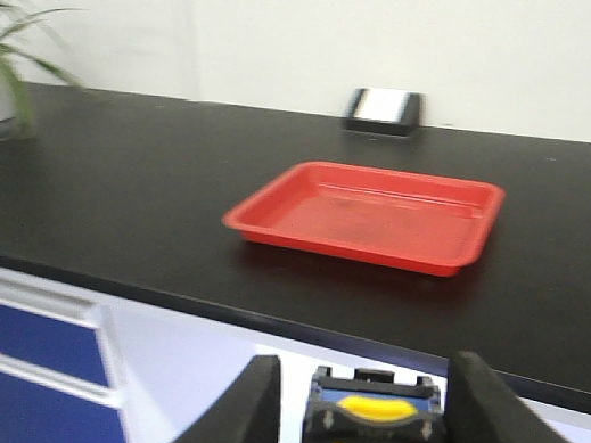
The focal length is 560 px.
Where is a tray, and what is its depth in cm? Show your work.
Location: (405, 221)
Endpoints: (244, 200), (488, 232)
Span in pixels = √((488 - 244)² + (232 - 200)²) = 246 px
Real span ≈ 33.6 cm
Distance = focal length × real span / span in pixels = 560 × 33.6 / 246 = 76.5 cm
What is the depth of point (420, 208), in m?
0.84
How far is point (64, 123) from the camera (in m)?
1.24
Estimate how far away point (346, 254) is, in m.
0.69
